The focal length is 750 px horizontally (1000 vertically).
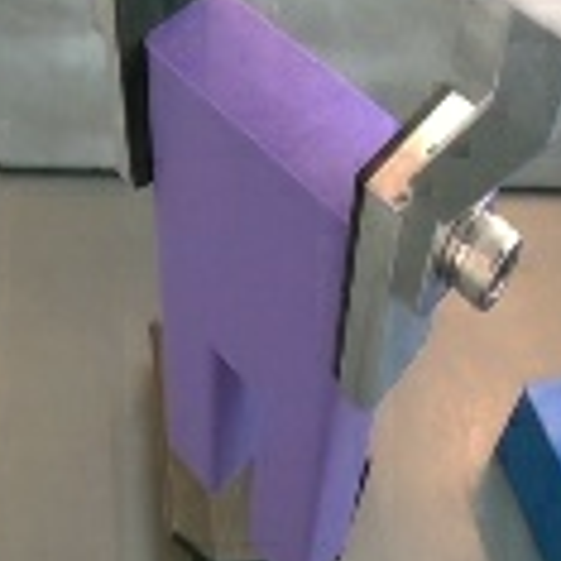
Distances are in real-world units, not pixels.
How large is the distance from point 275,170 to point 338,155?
1.1 cm

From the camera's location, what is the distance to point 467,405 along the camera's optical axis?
1.756ft

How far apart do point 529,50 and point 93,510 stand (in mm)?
391

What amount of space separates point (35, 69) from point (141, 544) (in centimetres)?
31.5

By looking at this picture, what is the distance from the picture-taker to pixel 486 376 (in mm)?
554

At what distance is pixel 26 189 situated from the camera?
0.58 m

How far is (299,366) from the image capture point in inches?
5.70

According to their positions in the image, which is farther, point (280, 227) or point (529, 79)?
point (280, 227)

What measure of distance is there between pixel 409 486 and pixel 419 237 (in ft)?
1.30

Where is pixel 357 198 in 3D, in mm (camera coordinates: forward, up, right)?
(115, 9, 11)

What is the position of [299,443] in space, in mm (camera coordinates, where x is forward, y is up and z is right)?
(157, -26, 4)

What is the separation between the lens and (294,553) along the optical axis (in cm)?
18.0

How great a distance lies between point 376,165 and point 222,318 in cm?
5.7

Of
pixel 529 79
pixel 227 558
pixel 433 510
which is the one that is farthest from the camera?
pixel 433 510

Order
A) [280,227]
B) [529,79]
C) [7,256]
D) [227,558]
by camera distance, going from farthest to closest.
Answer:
[7,256] → [227,558] → [280,227] → [529,79]

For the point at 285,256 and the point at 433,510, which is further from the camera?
the point at 433,510

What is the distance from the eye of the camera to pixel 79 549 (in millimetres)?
418

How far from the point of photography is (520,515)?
0.49 meters

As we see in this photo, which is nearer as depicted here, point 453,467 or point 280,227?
point 280,227

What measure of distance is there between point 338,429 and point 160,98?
0.06 metres

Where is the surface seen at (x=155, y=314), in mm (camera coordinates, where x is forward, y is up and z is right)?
(533, -19, -90)

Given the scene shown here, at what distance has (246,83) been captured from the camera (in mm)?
138

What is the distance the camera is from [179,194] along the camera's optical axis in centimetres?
15.3
